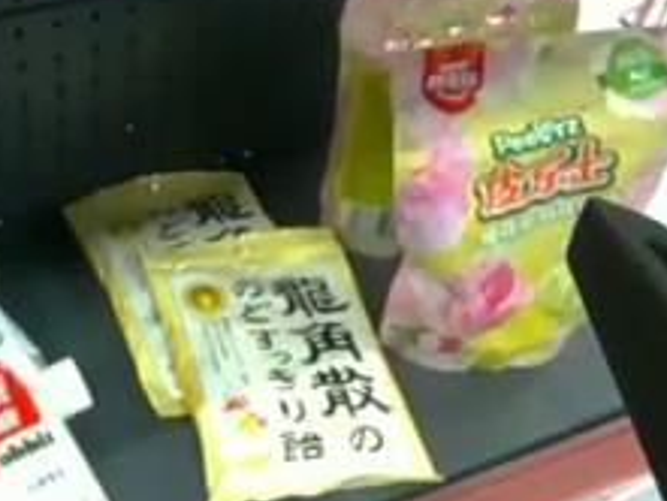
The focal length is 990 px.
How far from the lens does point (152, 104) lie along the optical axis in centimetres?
65.6

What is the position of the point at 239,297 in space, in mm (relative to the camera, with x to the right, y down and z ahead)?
(-59, 30, 610)

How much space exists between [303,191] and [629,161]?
0.225 metres

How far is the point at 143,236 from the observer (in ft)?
2.104

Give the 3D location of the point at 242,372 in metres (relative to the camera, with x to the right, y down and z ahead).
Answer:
(-0.053, 0.071, 0.568)

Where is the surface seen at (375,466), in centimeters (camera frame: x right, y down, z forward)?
(2.1, 12.0, 55.8)

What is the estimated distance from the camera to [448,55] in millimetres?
539

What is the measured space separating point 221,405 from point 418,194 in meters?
0.158

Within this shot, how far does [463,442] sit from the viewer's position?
23.55 inches

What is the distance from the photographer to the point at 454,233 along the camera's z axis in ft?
1.865

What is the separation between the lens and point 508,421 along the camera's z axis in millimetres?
616

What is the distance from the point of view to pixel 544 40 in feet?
1.833

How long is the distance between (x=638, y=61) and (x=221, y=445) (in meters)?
0.302

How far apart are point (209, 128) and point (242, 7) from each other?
0.300 feet

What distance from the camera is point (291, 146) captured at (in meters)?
0.748

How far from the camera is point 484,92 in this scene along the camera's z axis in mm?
549

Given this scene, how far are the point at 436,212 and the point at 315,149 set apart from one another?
211mm
